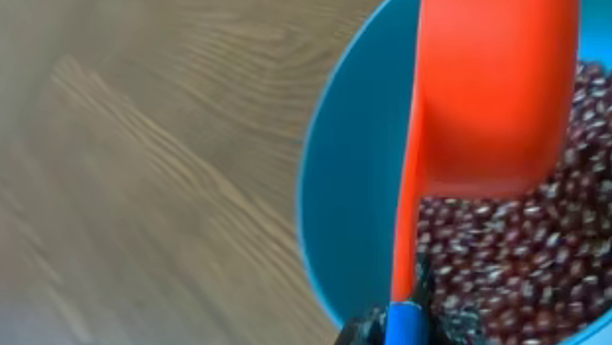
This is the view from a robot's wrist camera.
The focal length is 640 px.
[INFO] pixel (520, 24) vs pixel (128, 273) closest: Pixel (520, 24).
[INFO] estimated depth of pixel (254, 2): 59 centimetres.
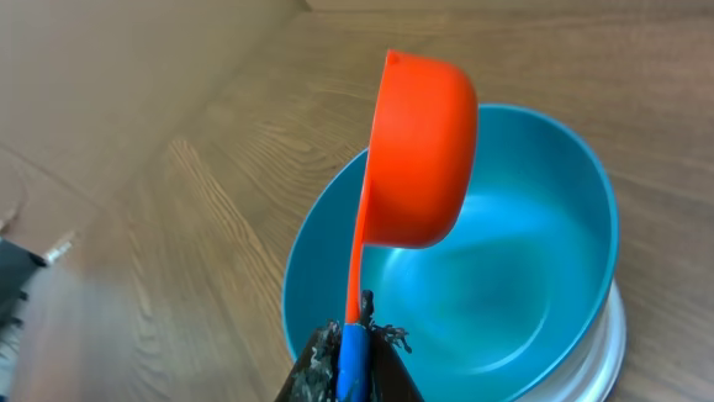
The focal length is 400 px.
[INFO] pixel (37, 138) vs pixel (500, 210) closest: Pixel (500, 210).
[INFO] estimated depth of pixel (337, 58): 64 centimetres.
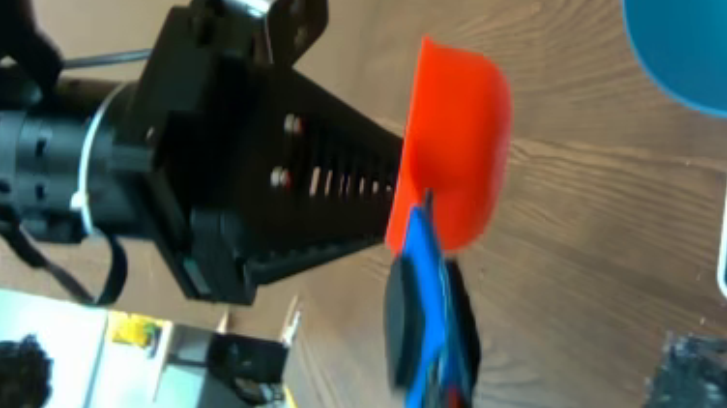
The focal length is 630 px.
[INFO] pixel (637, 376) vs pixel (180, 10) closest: Pixel (180, 10).
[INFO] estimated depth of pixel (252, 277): 22 centimetres.
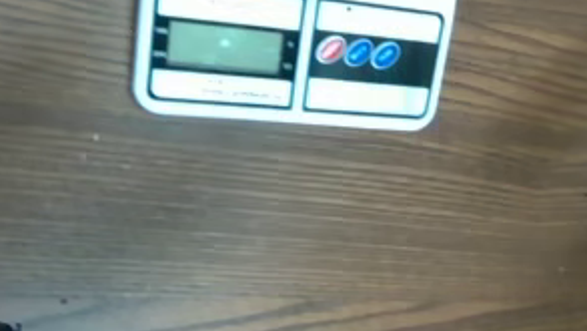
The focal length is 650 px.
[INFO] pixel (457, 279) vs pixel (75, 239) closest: Pixel (75, 239).
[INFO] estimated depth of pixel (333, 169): 35 centimetres.
